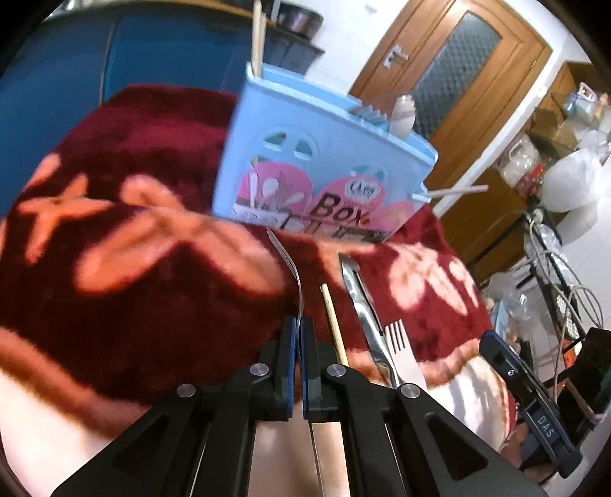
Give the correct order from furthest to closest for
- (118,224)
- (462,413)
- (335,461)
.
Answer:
(462,413) > (118,224) > (335,461)

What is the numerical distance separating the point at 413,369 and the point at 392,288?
0.076 meters

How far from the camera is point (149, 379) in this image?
0.087 metres

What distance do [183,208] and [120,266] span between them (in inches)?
3.22

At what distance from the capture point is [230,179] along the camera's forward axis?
14.7cm

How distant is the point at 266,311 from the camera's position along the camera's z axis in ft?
0.450

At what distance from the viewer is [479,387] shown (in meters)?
0.173

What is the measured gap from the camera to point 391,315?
0.180m

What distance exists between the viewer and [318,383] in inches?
2.88

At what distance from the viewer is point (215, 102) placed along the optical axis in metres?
0.297

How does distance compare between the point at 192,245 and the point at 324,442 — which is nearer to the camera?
the point at 324,442

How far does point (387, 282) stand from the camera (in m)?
0.202

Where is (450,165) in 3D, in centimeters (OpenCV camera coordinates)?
(93.4, -59.8, 115.7)

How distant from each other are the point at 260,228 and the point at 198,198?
2.65 inches

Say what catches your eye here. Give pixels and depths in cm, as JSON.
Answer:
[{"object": "light blue utensil box", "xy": [325, 168], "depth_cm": 14.4}, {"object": "metal fork", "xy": [288, 264], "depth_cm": 16.6}, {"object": "single wooden chopstick", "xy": [334, 321], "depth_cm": 14.7}, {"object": "metal knife", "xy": [363, 298], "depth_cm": 17.6}, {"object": "white fork", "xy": [401, 352], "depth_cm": 16.0}, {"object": "red flowered blanket", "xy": [115, 268], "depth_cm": 10.8}]

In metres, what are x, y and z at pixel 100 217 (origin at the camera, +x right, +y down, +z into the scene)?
(-0.138, -0.031, 0.117)

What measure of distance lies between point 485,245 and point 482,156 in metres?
0.984

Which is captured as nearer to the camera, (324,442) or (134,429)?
(134,429)
